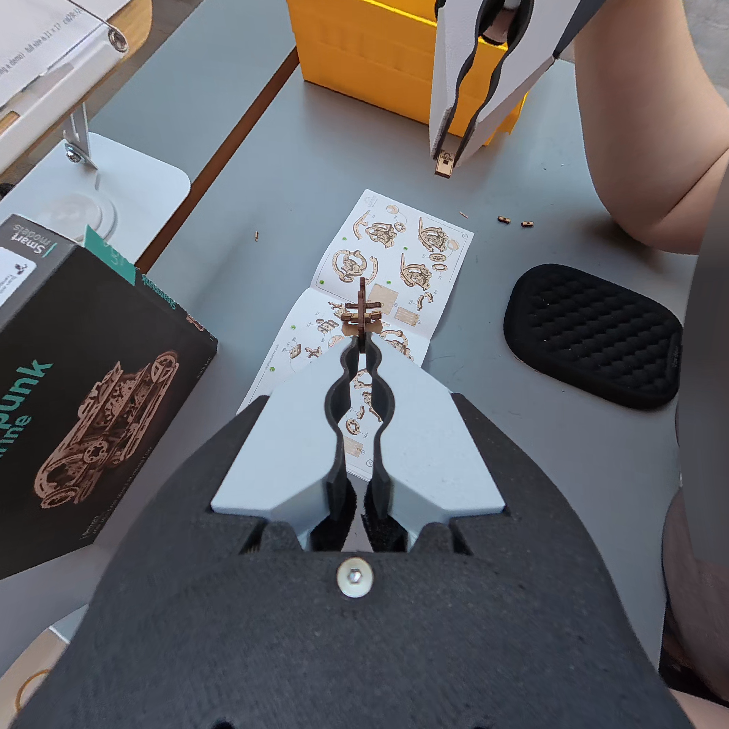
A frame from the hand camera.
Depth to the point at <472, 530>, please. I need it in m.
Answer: 0.060
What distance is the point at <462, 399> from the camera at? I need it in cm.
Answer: 9.4
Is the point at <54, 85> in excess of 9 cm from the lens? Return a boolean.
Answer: true
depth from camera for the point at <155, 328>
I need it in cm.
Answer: 21.2
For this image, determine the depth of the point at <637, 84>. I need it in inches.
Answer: 10.2
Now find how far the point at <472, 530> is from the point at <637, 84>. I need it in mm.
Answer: 395
